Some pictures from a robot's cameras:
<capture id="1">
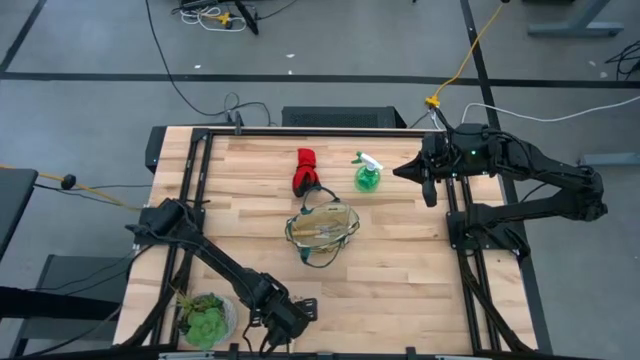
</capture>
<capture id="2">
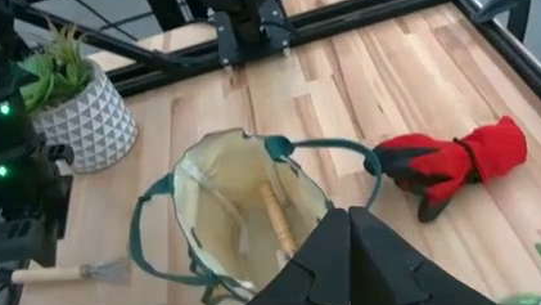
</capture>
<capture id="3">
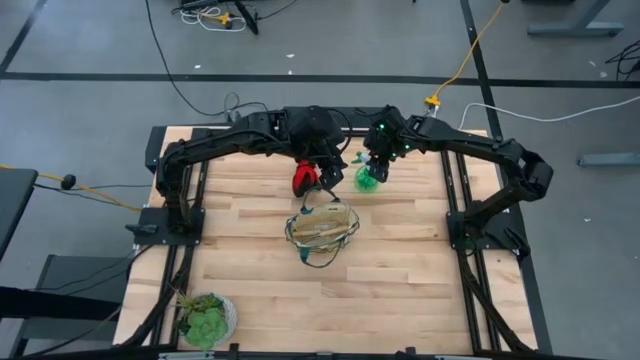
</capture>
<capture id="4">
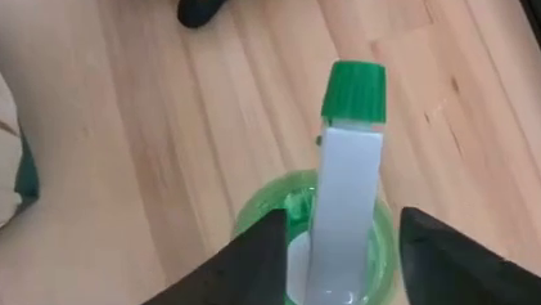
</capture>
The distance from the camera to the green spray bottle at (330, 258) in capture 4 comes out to 9.8 centimetres.
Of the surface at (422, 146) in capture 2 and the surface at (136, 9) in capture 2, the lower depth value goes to the surface at (422, 146) in capture 2.
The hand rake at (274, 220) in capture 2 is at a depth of 49.0 centimetres.
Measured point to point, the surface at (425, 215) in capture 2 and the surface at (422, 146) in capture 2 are 7.8 centimetres apart.
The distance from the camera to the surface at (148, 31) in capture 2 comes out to 270.5 centimetres.
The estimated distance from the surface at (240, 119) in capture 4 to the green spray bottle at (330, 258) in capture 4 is 17.9 centimetres.
